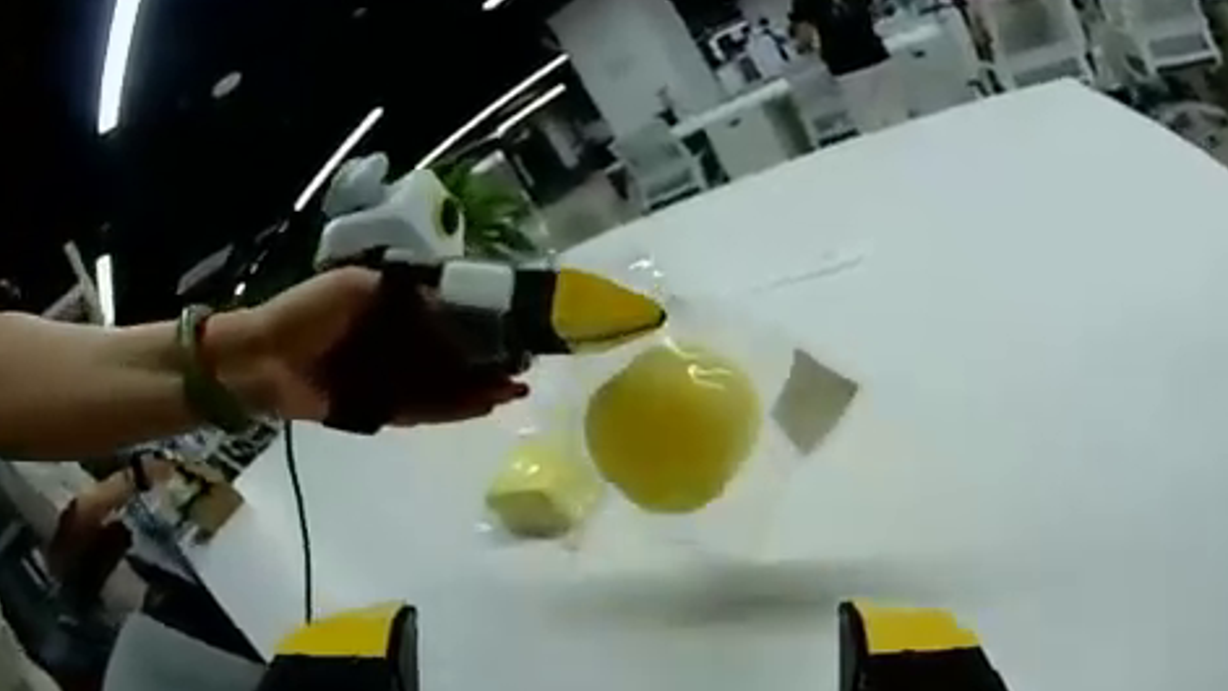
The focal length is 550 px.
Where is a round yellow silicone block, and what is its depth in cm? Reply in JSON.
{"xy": [671, 423], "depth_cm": 24.0}
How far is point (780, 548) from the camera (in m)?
0.289
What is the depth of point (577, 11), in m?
4.584
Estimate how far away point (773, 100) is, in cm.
294.6
